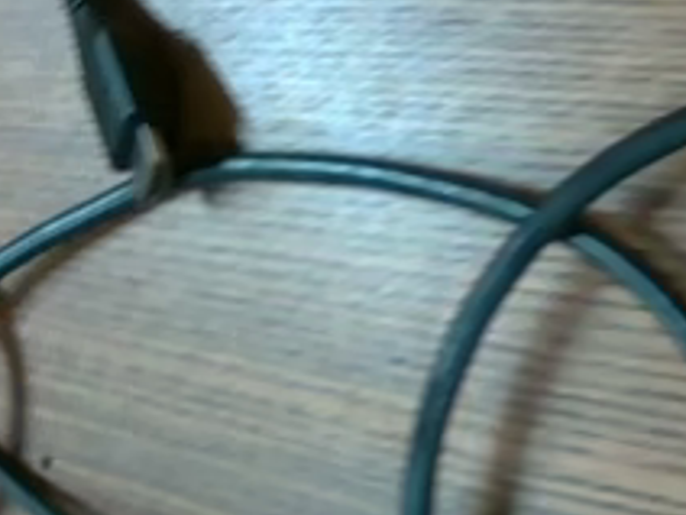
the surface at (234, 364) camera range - 21.2 centimetres.
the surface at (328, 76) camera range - 19.6 centimetres.
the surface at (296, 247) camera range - 20.2 centimetres.
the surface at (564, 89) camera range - 17.0 centimetres.
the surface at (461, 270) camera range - 18.2 centimetres.
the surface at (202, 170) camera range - 21.2 centimetres.
